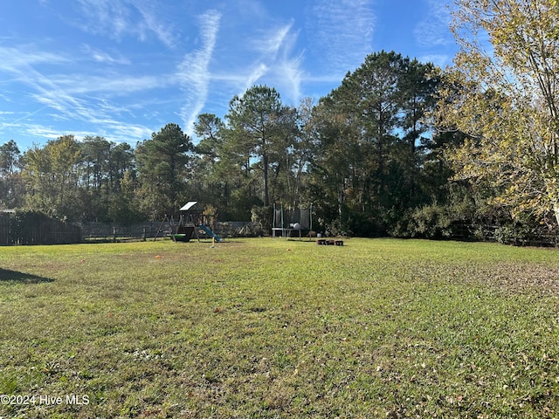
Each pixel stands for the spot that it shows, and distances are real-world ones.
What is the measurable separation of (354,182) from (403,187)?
475 cm

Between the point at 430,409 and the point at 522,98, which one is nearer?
the point at 430,409

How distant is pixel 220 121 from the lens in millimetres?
44500

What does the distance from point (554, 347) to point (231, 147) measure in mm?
31116

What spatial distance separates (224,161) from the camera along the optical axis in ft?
115

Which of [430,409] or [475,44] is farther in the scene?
[475,44]

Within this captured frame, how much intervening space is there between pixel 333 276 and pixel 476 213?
1784cm

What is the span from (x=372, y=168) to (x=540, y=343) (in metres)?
30.1

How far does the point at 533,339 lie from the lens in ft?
14.1

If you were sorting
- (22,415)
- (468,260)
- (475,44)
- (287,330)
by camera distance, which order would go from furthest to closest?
1. (468,260)
2. (475,44)
3. (287,330)
4. (22,415)

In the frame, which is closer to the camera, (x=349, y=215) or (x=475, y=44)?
(x=475, y=44)

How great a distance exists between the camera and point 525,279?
28.0 feet

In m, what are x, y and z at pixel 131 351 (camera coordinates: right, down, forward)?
(-1.68, 1.61, 3.79)

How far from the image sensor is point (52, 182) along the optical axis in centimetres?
3788

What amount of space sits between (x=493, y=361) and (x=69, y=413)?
413 cm

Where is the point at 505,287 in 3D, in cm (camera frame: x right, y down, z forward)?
(507, 176, 751)

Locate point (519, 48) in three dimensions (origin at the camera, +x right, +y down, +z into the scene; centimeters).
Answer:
(434, -291, 604)

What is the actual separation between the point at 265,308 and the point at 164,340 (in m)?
1.90

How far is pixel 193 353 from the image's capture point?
3.77 m

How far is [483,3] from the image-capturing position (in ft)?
22.7

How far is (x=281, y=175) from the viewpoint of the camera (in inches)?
1516

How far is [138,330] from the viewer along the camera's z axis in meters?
4.45

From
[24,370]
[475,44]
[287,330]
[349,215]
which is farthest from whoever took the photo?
[349,215]
